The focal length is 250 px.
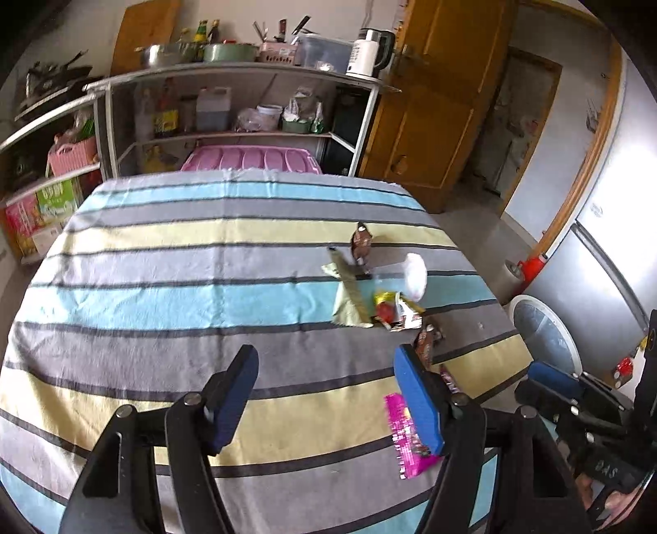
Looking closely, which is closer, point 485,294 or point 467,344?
point 467,344

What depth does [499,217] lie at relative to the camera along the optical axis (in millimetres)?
2159

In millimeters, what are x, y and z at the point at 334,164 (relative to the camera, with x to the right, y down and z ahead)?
(50, -630, 1246)

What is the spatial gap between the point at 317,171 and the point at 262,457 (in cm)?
94.4

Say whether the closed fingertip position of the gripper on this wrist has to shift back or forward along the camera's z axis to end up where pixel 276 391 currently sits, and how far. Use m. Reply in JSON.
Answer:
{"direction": "forward", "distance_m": 0.028}

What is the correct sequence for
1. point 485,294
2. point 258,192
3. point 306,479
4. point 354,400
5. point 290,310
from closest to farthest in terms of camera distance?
point 306,479 < point 354,400 < point 290,310 < point 485,294 < point 258,192

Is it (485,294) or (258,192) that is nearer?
(485,294)

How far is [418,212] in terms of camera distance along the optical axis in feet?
1.311

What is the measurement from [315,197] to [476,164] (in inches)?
128.74

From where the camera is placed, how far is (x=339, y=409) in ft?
0.518

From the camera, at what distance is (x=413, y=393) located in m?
0.087

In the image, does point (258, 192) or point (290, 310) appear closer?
point (290, 310)

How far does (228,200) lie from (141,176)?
0.639 ft

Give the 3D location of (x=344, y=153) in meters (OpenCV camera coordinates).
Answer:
(0.099, -0.639, 1.134)

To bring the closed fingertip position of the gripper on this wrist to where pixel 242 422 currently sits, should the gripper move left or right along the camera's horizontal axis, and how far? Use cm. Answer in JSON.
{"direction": "left", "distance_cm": 5.2}

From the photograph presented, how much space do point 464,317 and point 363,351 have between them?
13.1 centimetres

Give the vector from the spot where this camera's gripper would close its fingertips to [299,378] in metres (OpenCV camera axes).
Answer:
(-0.018, 0.033, 0.038)

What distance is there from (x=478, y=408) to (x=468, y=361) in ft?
0.549

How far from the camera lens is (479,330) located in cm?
23.6

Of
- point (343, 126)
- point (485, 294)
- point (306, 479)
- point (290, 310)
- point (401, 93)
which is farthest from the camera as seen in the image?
point (343, 126)

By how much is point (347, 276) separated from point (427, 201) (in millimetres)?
1546

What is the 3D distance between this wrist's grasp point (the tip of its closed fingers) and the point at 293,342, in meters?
0.063

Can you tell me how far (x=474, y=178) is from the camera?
8.533ft

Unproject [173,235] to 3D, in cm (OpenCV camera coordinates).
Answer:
(-16.6, -5.1, 23.9)

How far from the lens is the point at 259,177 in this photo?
0.365 metres

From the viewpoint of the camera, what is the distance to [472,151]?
236.4cm

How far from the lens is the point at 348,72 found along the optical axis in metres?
0.717
